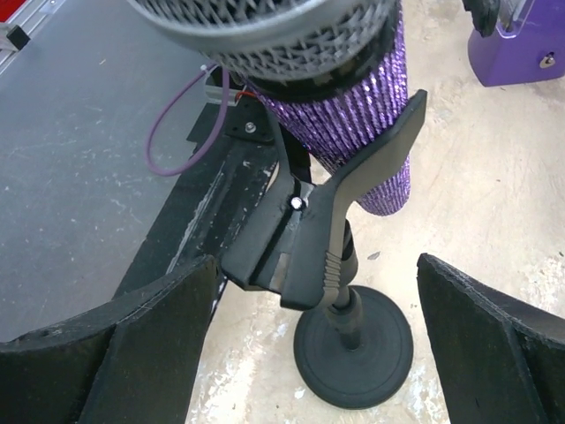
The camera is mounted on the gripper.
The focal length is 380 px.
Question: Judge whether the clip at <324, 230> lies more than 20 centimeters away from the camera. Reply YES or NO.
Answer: NO

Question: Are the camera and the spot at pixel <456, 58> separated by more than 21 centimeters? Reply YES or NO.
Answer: YES

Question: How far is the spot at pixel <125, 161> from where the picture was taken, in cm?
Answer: 51 centimeters

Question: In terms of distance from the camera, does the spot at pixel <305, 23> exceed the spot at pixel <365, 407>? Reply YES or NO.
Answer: NO

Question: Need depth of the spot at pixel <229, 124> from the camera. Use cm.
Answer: 50 centimeters

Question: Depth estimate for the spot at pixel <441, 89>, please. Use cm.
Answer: 47 centimeters

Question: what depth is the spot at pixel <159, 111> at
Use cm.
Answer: 54 centimeters

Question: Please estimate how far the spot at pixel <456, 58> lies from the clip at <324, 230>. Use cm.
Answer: 49 centimeters

